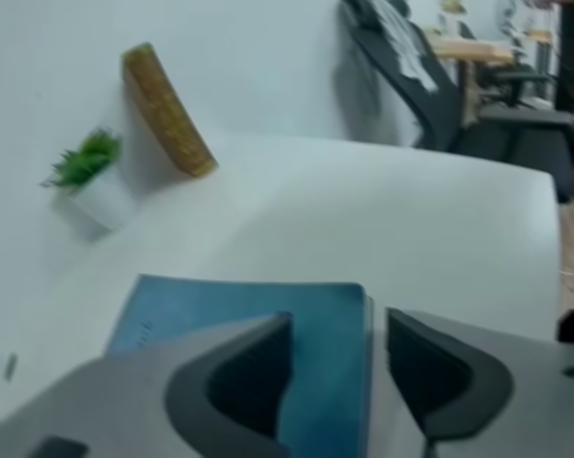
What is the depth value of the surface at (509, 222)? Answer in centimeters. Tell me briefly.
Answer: About 12.5 centimeters from the camera.
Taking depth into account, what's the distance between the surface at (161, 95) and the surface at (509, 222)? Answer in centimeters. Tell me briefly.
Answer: Just about 43.9 centimeters.
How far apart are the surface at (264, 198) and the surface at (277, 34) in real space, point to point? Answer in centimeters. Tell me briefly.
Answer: I get 53.5 centimeters.
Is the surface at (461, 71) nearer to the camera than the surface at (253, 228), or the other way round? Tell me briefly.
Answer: The surface at (253, 228) is the nearer one.
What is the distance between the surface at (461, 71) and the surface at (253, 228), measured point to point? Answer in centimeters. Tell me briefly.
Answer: I get 144.4 centimeters.
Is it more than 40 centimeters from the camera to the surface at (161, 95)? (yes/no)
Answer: no
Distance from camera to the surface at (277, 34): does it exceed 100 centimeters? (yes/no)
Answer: no
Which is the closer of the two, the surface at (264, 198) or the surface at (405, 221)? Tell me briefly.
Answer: That would be the surface at (405, 221).
